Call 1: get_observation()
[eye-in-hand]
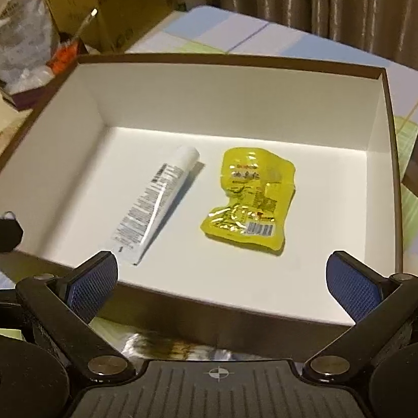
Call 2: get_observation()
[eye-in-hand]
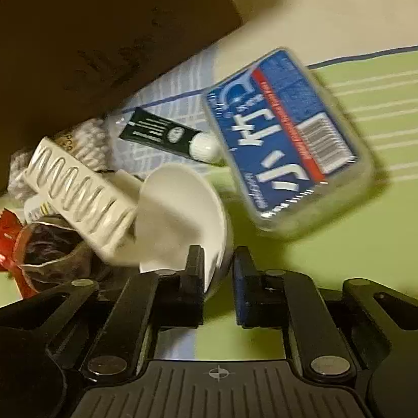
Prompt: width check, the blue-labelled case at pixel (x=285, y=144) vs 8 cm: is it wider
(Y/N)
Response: N.

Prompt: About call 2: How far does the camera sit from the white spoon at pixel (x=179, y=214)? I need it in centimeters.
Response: 14.5 cm.

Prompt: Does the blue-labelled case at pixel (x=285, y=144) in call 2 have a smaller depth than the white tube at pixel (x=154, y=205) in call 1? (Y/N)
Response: Y.

